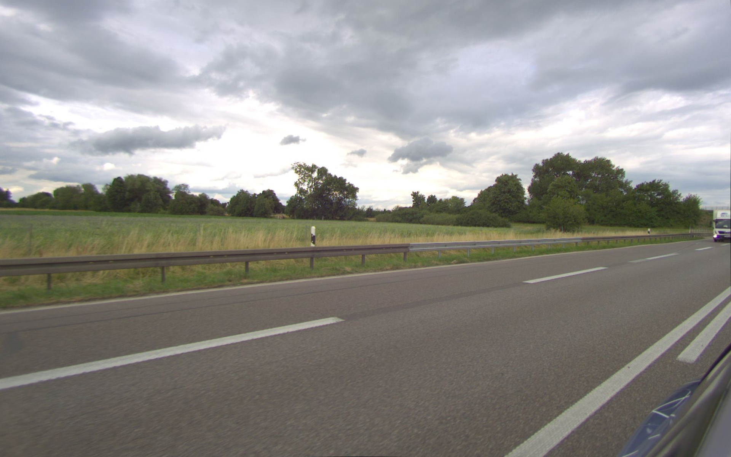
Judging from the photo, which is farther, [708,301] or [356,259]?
[356,259]

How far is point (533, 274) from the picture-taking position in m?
11.3

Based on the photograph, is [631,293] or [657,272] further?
[657,272]

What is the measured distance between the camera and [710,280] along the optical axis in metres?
10.5

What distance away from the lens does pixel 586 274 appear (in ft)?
37.0

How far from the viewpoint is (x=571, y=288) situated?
8.83 meters

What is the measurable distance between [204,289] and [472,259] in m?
10.5

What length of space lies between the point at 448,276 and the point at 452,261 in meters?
4.14

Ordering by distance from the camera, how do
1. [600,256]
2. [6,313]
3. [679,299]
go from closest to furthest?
[6,313] < [679,299] < [600,256]

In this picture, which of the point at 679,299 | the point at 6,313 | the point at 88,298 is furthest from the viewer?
the point at 679,299

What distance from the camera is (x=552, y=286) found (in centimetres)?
903

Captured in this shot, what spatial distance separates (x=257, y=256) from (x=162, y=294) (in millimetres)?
2557

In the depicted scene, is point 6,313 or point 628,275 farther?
point 628,275

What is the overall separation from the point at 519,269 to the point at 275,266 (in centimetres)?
781

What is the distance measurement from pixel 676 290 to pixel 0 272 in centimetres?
1372

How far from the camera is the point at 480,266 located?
13.1 metres

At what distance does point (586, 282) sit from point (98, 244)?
13.8 metres

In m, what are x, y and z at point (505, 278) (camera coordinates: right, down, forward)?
(3.91, 1.43, 10.22)

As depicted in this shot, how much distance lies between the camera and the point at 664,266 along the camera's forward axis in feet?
45.9

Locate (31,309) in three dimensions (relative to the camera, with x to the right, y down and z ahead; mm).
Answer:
(-5399, 1351, 6199)

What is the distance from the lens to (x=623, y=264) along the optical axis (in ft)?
47.7

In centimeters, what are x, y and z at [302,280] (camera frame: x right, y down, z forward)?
(-144, 136, 944)

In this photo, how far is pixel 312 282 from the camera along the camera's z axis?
30.5 feet
